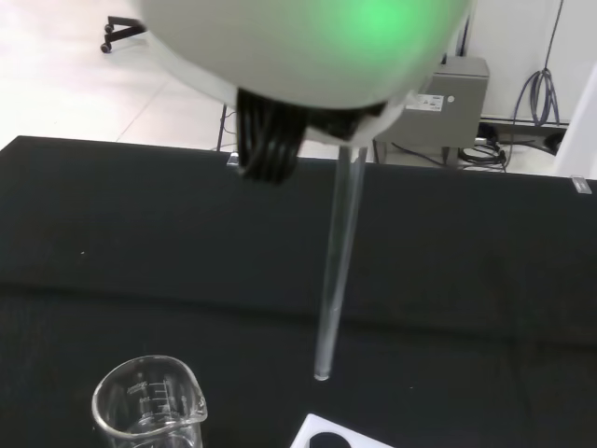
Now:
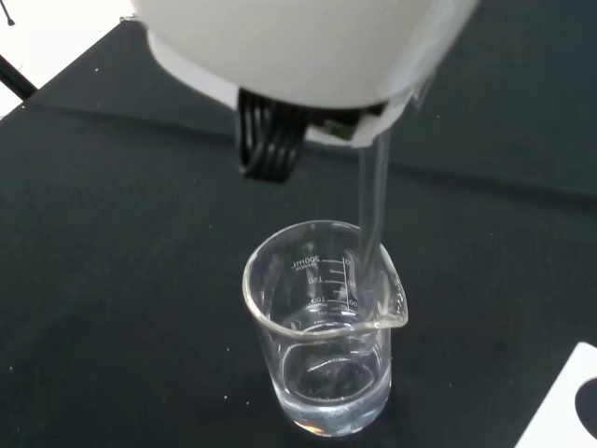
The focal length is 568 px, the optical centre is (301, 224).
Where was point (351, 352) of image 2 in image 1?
[171, 444]
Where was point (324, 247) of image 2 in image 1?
[149, 375]
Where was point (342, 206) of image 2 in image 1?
[165, 340]
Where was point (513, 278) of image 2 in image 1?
[287, 380]
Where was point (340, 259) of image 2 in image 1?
[161, 381]
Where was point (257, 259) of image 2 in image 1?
[102, 387]
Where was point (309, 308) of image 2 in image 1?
[141, 422]
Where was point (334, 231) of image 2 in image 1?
[156, 362]
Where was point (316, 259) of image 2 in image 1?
[145, 383]
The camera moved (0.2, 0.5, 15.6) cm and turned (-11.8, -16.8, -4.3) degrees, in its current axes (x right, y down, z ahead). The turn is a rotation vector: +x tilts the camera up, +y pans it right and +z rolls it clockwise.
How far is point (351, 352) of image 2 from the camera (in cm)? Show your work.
Match in image 1: (171, 444)
Lens distortion: small
With the camera's turn undone = (171, 444) rotated by (11.8, 16.8, 4.3) degrees = (332, 310)
Shift in y = 310 - 352 = -42 px
Pixels from centre = 310 - 224 = 86 px
Depth = (focal length · move down - pixels from centre · move ahead) / shift = (568 · 0.5 - 86 · 15.6) / (-42) = (284 - 1341.6) / (-42) = -1057.6 / (-42) = 25.2 cm
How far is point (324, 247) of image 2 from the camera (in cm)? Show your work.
Match in image 1: (149, 375)
Lens distortion: small
With the camera's turn undone = (149, 375) rotated by (11.8, 16.8, 4.3) degrees = (316, 246)
Shift in x = 316 - 324 = -8 px, too small to triangulate
Depth ≈ 27.9 cm
